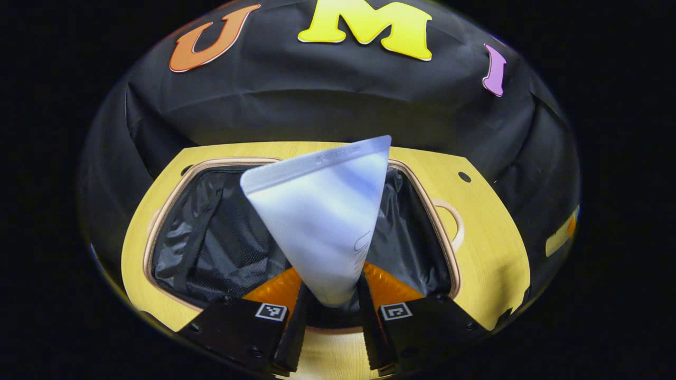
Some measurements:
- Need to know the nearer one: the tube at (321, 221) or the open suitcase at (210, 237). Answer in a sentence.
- Pretty sure it's the tube.
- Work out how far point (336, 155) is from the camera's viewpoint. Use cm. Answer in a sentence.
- Its depth is about 5.2 centimeters.
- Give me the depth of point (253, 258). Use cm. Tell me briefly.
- Somewhere near 18.7 centimeters.
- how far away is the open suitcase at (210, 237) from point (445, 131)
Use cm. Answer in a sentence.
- That's roughly 66.1 centimeters.
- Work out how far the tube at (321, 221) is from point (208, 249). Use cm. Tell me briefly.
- Just about 23.3 centimeters.
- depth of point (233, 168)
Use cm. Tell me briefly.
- Approximately 28.0 centimeters.
